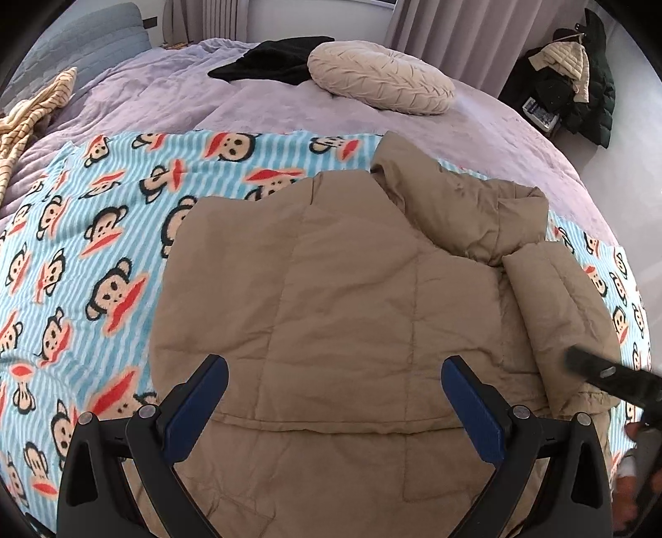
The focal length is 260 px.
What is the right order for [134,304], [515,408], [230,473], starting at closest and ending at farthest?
1. [515,408]
2. [230,473]
3. [134,304]

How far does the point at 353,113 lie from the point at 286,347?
43.0 cm

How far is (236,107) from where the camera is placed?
1.309 feet

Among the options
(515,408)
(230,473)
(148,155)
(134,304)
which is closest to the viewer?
(515,408)

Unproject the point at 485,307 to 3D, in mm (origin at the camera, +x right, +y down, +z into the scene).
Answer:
(133, 32, 190)

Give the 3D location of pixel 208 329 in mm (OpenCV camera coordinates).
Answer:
(-83, 40, 157)

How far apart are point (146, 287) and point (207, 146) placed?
0.21 m

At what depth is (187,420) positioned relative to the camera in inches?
2.53

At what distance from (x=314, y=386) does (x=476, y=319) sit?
0.14m

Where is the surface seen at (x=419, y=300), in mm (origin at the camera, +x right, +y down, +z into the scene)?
(67, 23, 185)

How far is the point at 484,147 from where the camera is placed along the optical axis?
0.44 meters

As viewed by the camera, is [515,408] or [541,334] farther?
[541,334]

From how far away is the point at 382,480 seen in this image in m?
0.12

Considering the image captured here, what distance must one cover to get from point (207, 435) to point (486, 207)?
0.33m

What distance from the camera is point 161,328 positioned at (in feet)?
0.49

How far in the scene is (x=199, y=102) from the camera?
0.41 meters

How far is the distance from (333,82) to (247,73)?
26.6cm

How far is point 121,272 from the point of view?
20.4 centimetres

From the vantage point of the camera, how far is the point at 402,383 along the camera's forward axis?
156 mm

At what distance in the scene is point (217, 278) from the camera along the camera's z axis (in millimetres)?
174

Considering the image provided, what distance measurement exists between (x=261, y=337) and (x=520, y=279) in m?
0.24

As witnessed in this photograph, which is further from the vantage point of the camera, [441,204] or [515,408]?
[441,204]

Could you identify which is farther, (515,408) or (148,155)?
(148,155)
